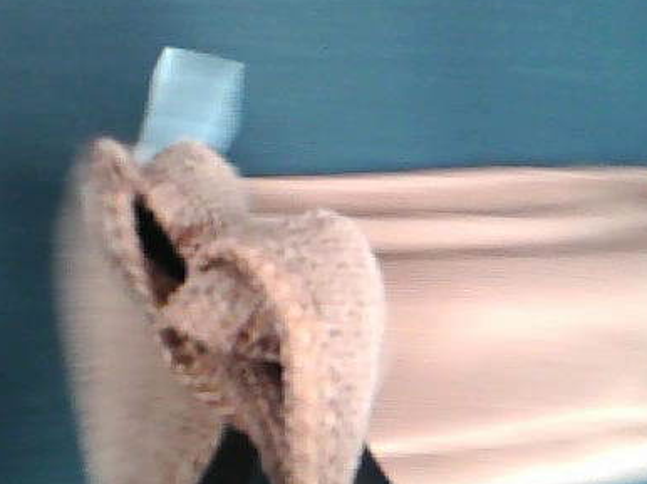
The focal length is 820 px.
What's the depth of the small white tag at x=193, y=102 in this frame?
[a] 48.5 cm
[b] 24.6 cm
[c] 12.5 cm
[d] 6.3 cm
b
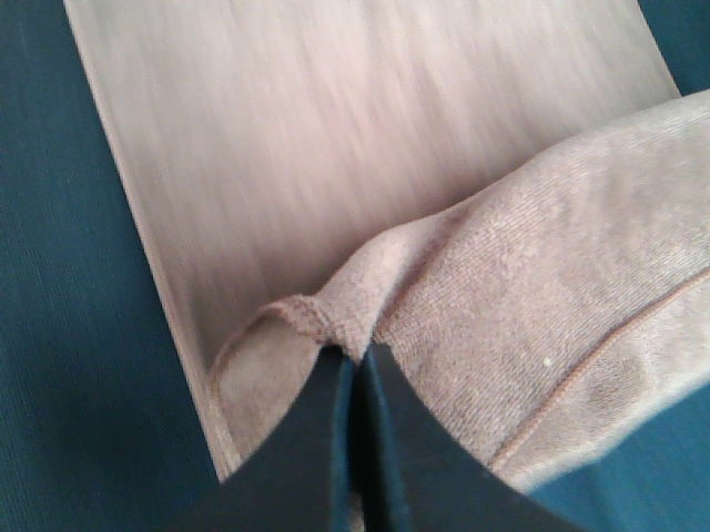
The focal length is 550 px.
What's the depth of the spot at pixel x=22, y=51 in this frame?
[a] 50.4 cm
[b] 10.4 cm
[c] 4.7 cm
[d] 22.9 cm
d
